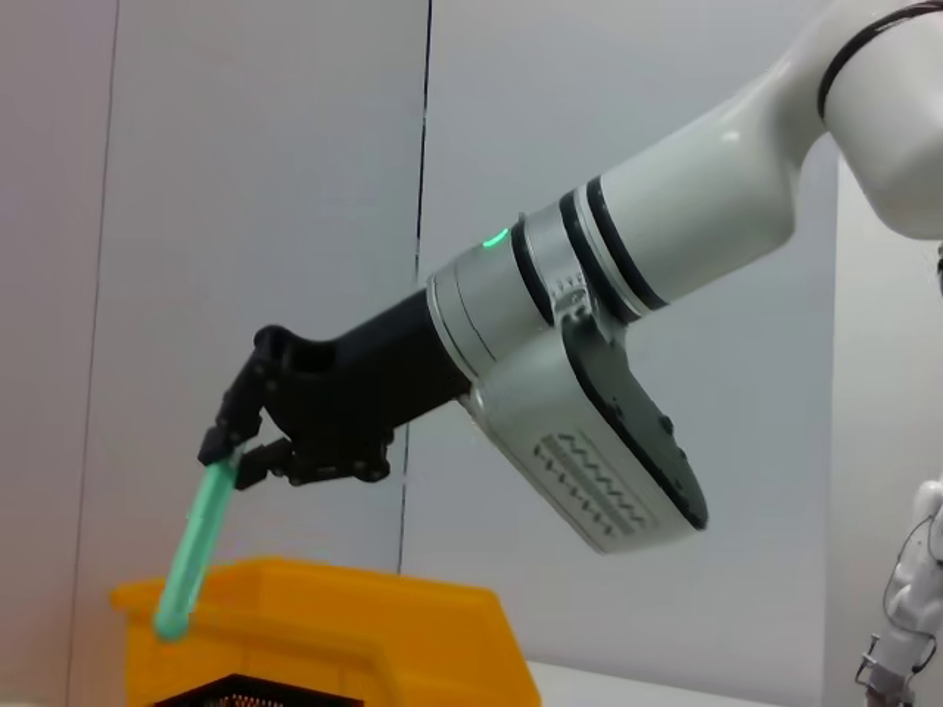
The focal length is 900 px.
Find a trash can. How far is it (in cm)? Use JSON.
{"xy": [324, 634], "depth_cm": 45.6}
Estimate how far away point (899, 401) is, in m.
2.313
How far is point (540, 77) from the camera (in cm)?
90.8
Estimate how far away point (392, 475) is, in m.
0.894
